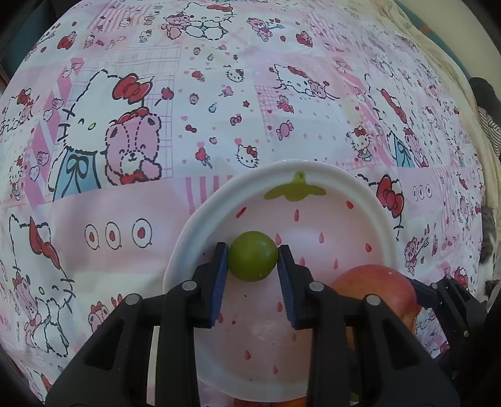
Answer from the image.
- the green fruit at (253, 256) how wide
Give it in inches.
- Something like 1.2 in.
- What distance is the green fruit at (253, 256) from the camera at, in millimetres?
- Roughly 111 mm from the viewpoint.
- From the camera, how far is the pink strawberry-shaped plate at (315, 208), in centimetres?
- Maybe 15.1 cm.
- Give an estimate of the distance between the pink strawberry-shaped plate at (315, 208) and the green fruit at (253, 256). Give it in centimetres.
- The distance is about 7.0 cm.
